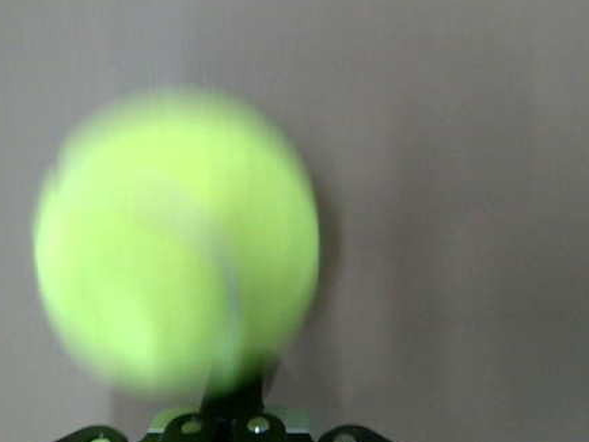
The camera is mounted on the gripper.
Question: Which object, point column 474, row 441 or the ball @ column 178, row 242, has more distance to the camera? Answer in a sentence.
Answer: Out of point column 474, row 441 and the ball @ column 178, row 242, the one further from the camera is point column 474, row 441.

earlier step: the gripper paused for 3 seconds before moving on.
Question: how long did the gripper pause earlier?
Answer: 3 seconds

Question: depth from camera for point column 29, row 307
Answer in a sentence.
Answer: The distance between the lens and point column 29, row 307 is 15.9 centimeters.

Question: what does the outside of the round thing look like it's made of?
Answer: fuzzy felt

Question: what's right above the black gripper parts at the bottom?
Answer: the tennis ball

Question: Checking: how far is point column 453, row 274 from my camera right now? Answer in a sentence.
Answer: The estimated depth of point column 453, row 274 from the camera is 16.1 centimeters.

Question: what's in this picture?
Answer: a blurry yellow-green tennis ball in front of a plain grey surface, with part of a black gripper at the bottom edge.

